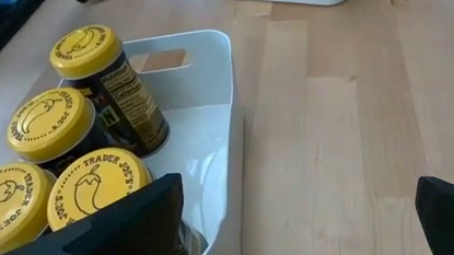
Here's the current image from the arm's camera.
Query: Compute the lateral displacement of the white tray located at (191, 89) from the center of the fingertips.
Result: left by 73 millimeters
Query: If the hand keeps moving straight where it points, how far until the fingertips are level with the white tray located at (191, 89)?
Result: 224 millimeters
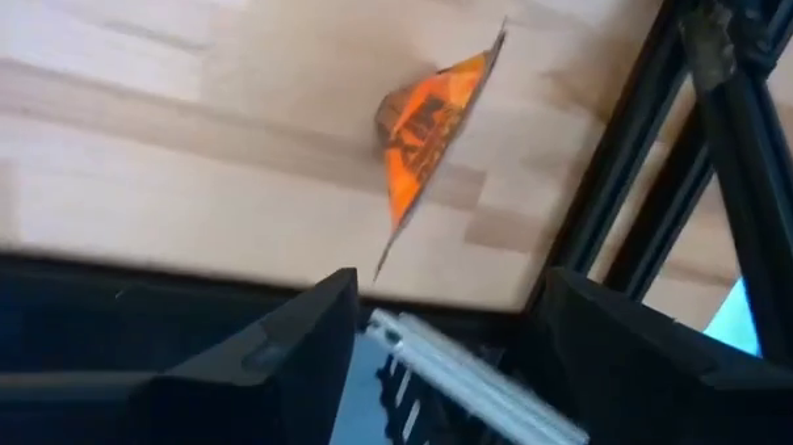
Query: Compute the lateral displacement of the orange spice packet from the center of the fingertips.
Result: left by 8 millimeters
Query: If the hand keeps moving straight where it points, how far until the fingertips are level with the orange spice packet?
Result: 97 millimeters
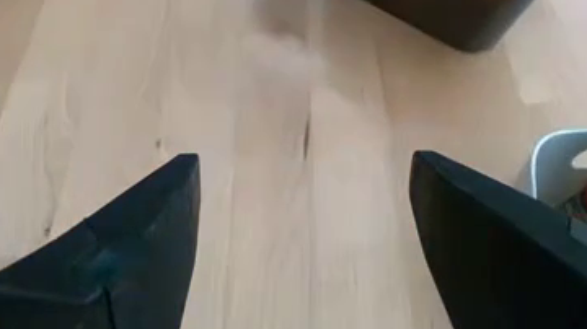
Query: Compute the lateral displacement of the dark bin located at (465, 10) from the center of the fingertips.
Result: right by 130 millimeters
Query: If the hand keeps moving straight where it points, how far until the fingertips are level with the dark bin located at (465, 10)?
Result: 249 millimeters
